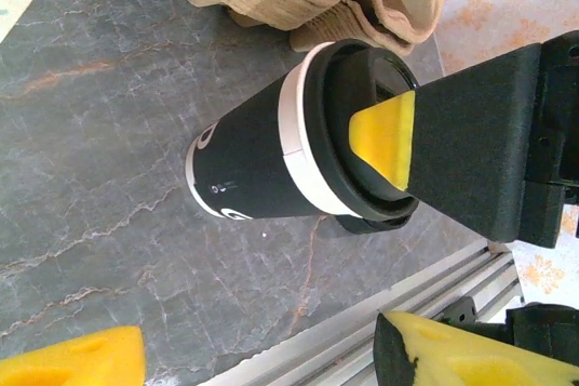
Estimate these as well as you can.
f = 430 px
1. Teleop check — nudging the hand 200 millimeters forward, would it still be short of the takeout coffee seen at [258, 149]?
nope
